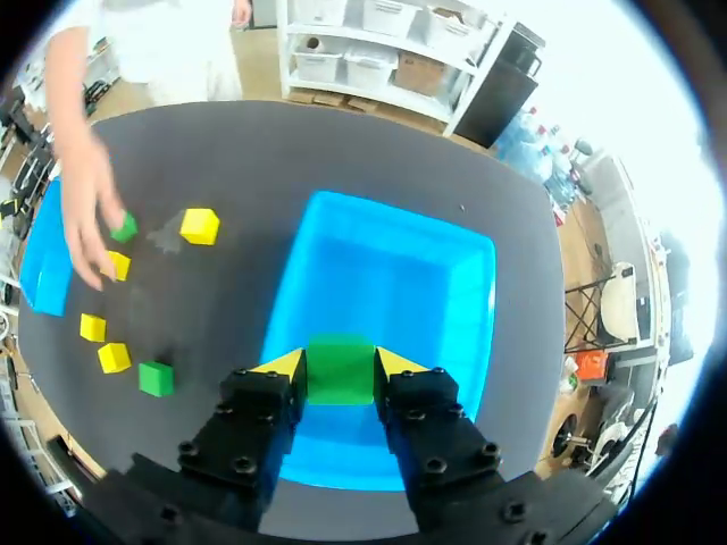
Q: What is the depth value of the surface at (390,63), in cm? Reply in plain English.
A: It's about 94.0 cm away.
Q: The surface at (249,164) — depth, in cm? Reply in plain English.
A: The camera is 27.1 cm from the surface at (249,164).
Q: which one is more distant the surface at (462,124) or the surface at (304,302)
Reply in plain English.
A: I think the surface at (462,124).
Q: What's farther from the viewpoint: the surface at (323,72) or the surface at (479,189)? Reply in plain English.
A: My answer is the surface at (323,72).
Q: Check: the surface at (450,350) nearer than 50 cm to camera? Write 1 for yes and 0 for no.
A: 1
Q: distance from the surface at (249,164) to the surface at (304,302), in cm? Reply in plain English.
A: Estimated: 19.3 cm.
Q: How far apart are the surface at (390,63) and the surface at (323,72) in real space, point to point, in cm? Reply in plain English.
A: 39.4 cm
